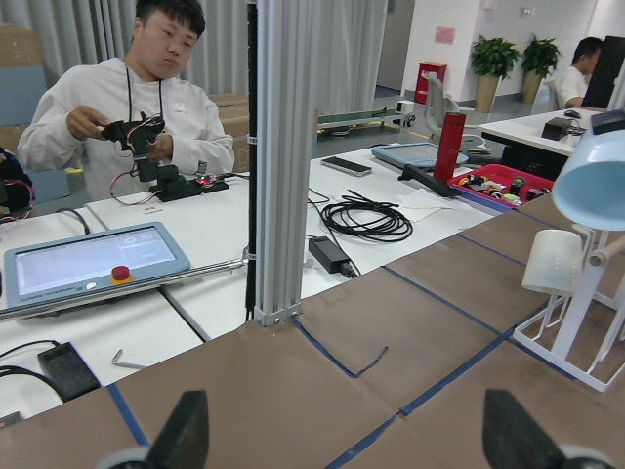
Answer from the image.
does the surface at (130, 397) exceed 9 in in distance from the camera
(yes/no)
yes
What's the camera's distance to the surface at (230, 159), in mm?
1579 mm
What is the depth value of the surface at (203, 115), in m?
1.554 m
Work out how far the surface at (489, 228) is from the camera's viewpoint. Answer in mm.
1007 mm
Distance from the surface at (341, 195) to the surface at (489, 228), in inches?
16.9 in
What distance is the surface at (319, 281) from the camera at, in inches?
35.3 in
